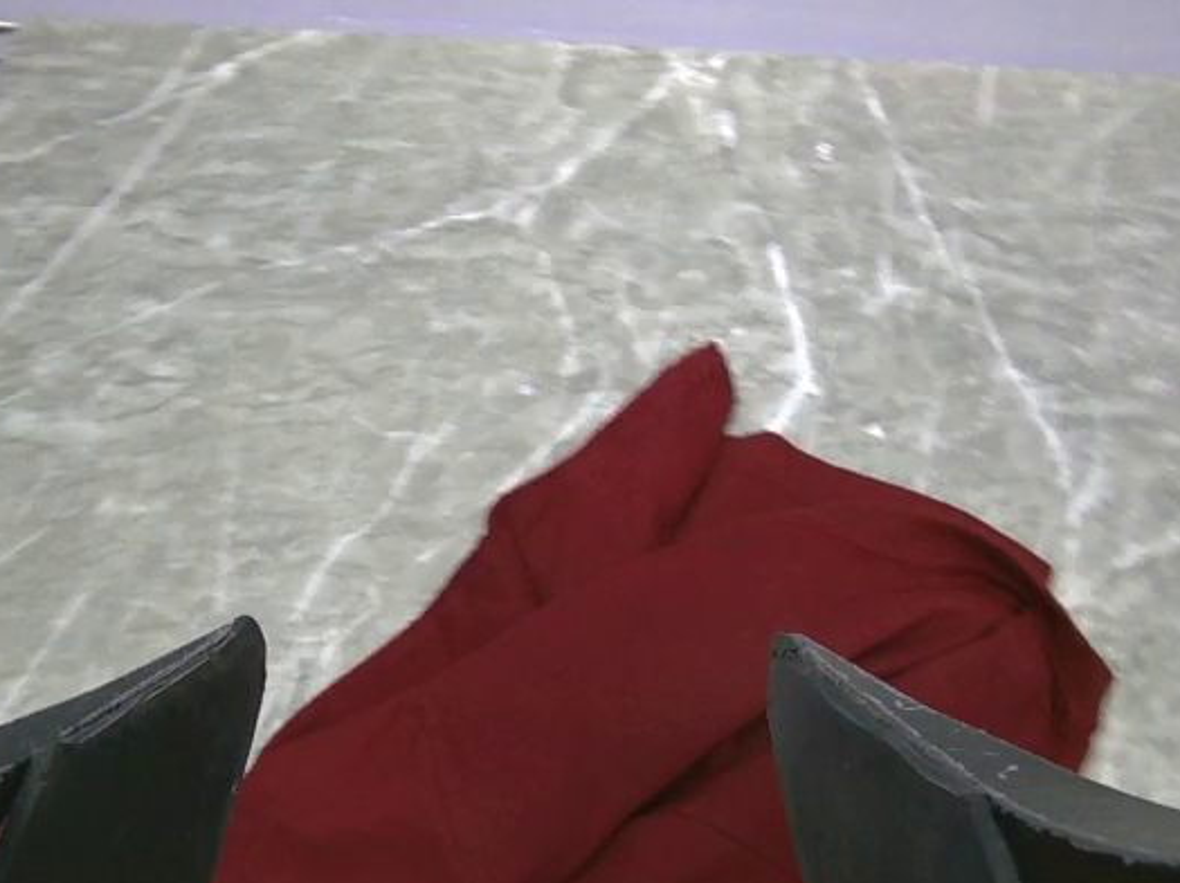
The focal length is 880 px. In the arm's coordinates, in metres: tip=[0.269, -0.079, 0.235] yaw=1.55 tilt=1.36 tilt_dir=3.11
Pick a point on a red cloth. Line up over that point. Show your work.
Red cloth: at (509, 863)
Where the gripper would land: (492, 825)
Error right in the image ≈ 0.006 m
Error up in the image ≈ -0.013 m
Image right, in the arm's axes = (cos(yaw), sin(yaw)) = (cos(1.55), sin(1.55)) = (0.021, 1.000)
Image up, in the arm's axes = (-sin(yaw), cos(yaw)) = (-1.000, 0.021)
Move = error right × image right + error up × image up = 0.006 × (0.021, 1.000) + (-0.013) × (-1.000, 0.021) = (0.013, 0.006) m
Goal = tip + move = (0.269, -0.079) + (0.013, 0.006) = (0.282, -0.073) m
Distance to move = √(0.013² + 0.006²) = 0.014 m
Already lined up (within 0.02 m)? 0.014 < 0.02, so yes
